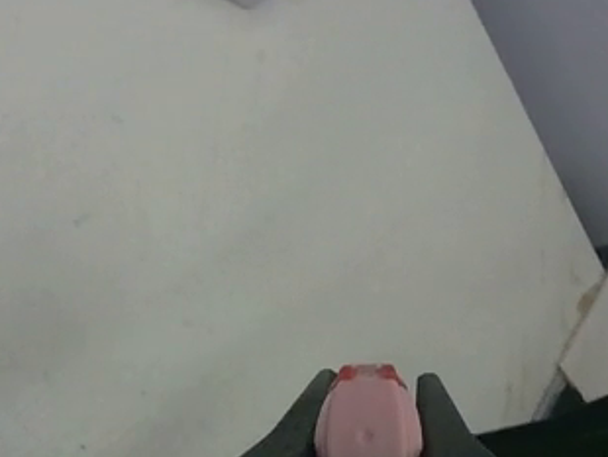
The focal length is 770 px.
How far is pixel x=405, y=371 from me, looking through this camera (millimetres)? No need to be exact. -> 443mm
How far is pixel x=261, y=175 from me, looking through this camera (millimetres)? No need to be exact. -> 412mm
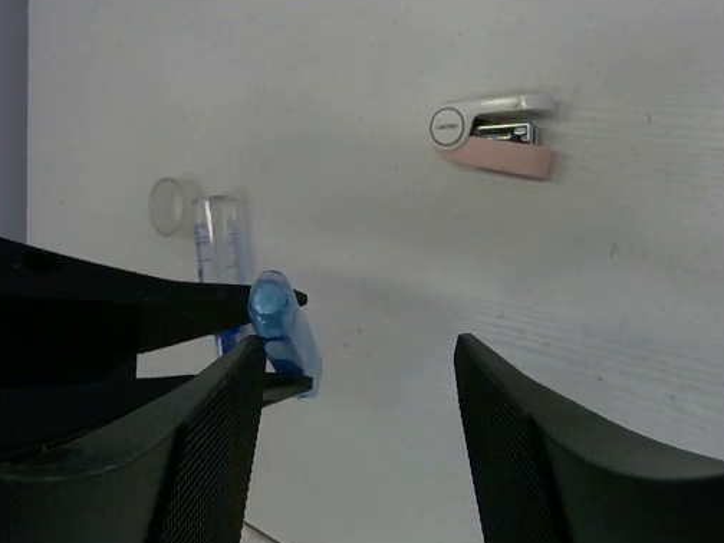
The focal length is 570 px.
How far is pixel x=506, y=520 from me, looking through this camera (millimetres)? No need to be exact. -> 99mm
How far is pixel x=293, y=354 from me, looking through this camera (millimetres)? No need to be exact. -> 162mm
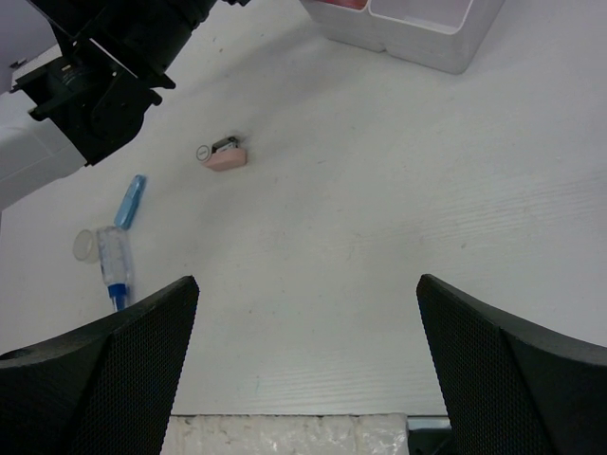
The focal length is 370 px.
How far is pixel x=364, y=376 from me, looking through this camera (millimetres)? No need to be exact. -> 373mm
How far is pixel x=26, y=41 from me, looking through this camera (millimetres)? No need to be exact. -> 780mm
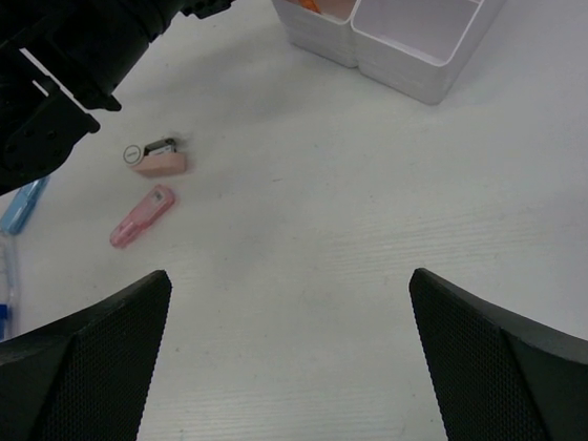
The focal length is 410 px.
How far is pixel x=587, y=252 from me, looking through this camera (millimetres)? No need to be exact. -> 336mm
How far is pixel x=338, y=87 from me, looking through this camera (millimetres)? No need to be exact. -> 429mm
